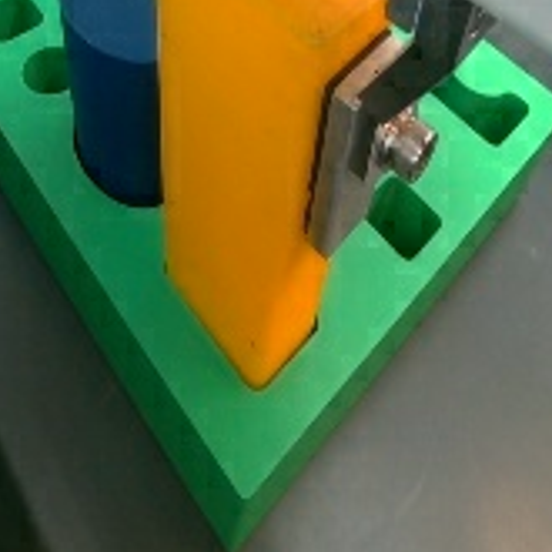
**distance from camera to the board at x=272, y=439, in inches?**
6.9 inches

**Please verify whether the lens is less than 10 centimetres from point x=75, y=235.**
no

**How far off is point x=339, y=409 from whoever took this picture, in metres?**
0.212 metres

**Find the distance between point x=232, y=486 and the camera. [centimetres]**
16.6 centimetres

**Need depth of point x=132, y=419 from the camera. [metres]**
0.215 metres

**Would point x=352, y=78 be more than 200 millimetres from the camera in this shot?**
no

